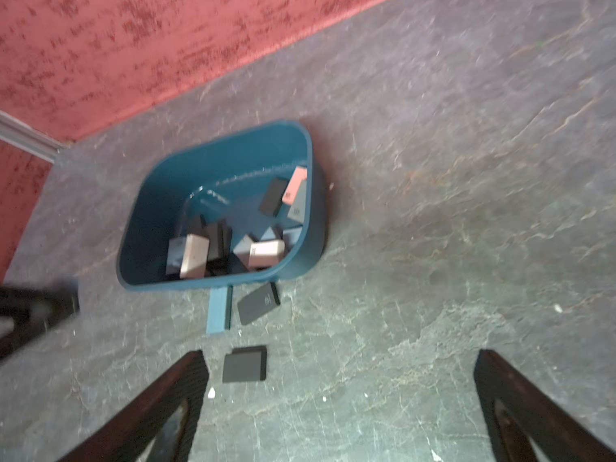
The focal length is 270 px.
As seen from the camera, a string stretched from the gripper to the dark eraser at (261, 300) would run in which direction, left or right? left
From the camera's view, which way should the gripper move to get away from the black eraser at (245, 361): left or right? right
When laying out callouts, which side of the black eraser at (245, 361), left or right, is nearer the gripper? right
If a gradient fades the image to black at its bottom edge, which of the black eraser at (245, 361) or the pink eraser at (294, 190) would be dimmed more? the black eraser
